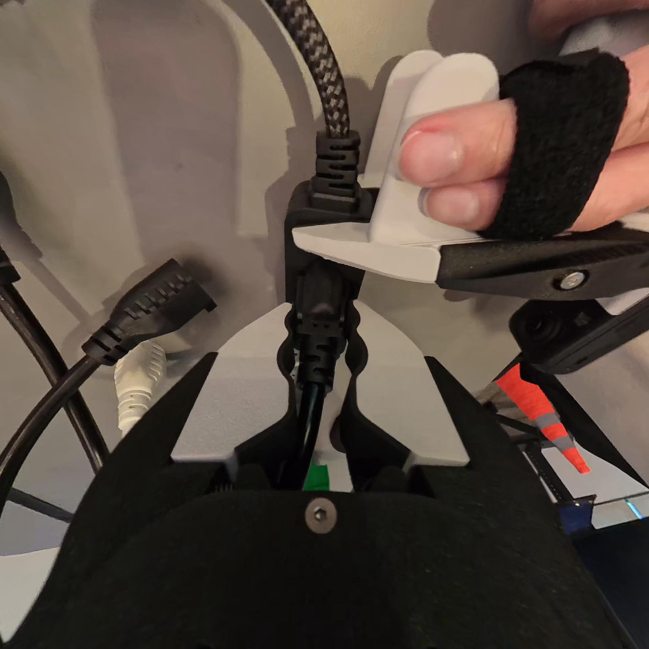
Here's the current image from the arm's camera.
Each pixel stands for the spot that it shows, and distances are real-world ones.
the point at 89,313–the point at 524,279 distance: 229 mm
range to the point at 364,259: 100 mm
far object the point at 349,203 vs the point at 524,279: The point at 349,203
depth of the point at 89,313: 172 mm
nearer the camera, the point at 449,366 or the point at 249,71: The point at 249,71
